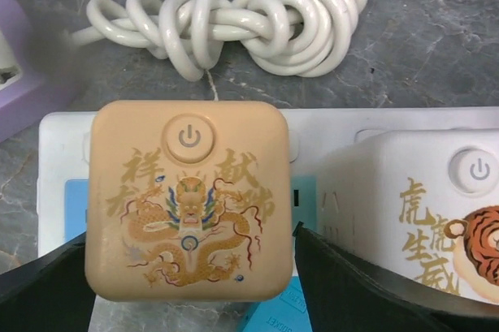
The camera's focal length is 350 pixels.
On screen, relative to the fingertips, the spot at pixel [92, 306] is lower.
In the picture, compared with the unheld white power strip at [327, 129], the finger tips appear lower.
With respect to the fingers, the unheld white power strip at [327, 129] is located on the right.
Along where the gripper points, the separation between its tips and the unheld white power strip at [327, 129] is 4.5 centimetres.
